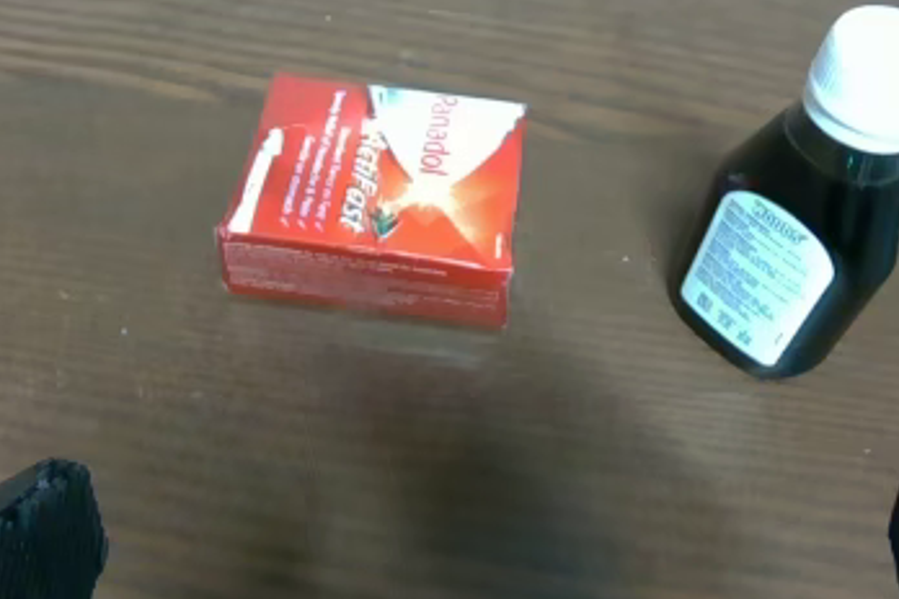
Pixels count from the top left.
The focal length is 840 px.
<question>To push the white cap at (887, 73) aside, should the gripper travel along the left or right part of the frame?</question>
<answer>right</answer>
<question>If the hand sits mid-frame, which side of it, right or left, has less room to spare because of the white cap at (887, 73)?</question>
<answer>right</answer>
